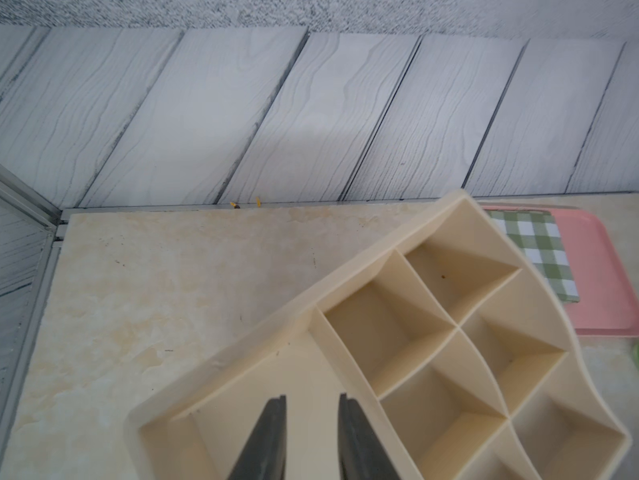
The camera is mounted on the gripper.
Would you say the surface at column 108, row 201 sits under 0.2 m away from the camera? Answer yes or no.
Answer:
No.
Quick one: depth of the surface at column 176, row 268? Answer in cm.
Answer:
The camera is 40.5 cm from the surface at column 176, row 268.
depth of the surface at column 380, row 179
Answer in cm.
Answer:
It's 47.1 cm away.
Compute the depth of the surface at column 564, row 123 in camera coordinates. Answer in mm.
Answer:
427 mm, roughly.
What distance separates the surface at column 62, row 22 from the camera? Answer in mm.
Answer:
Depth: 240 mm.
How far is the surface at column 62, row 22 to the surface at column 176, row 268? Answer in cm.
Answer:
About 28.0 cm.
